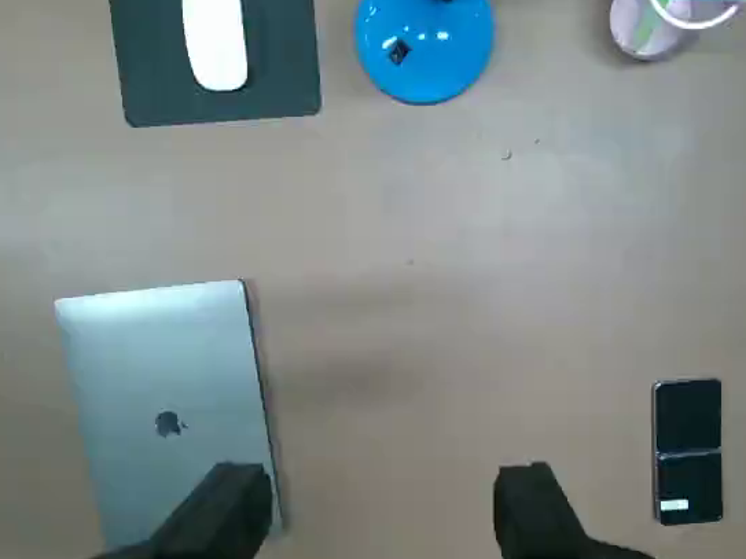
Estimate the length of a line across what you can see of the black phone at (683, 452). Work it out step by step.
Real span: about 7.5 cm
Edge pixels: (655, 453), (721, 451)
Span in the image = sqrt((721 - 655)^2 + (453 - 451)^2) = 66 px
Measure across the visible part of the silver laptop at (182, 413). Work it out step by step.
Real span: about 21.5 cm
Edge pixels: (81, 430), (262, 400)
Span in the image = sqrt((262 - 81)^2 + (430 - 400)^2) = 183 px
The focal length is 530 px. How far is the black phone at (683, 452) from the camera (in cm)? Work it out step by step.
Distance from the camera = focal length * real span / span in the image = 530 * 7.5 / 66 = 60.2 cm
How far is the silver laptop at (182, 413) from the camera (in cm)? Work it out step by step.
Distance from the camera = focal length * real span / span in the image = 530 * 21.5 / 183 = 62.3 cm
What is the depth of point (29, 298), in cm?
58.3
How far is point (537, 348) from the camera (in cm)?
58.3
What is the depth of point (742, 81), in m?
0.537
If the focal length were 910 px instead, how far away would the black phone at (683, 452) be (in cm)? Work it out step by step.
Distance from the camera = focal length * real span / span in the image = 910 * 7.5 / 66 = 103.4 cm
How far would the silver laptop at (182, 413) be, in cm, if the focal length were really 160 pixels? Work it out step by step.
Distance from the camera = focal length * real span / span in the image = 160 * 21.5 / 183 = 18.8 cm
